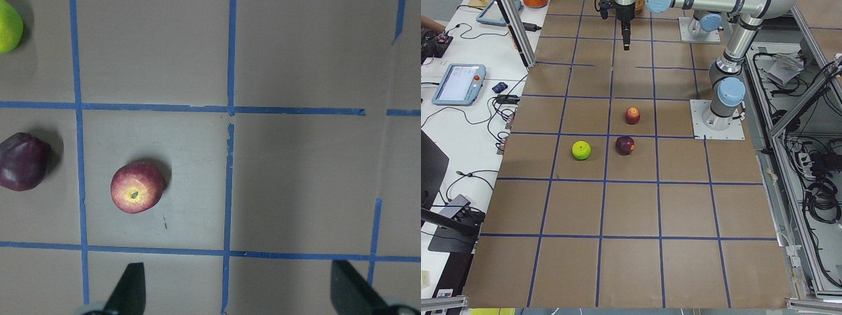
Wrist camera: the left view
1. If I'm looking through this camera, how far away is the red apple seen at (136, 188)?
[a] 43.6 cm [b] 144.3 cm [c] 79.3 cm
[a] 43.6 cm
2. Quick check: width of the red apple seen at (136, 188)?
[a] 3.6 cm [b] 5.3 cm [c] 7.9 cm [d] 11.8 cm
[c] 7.9 cm
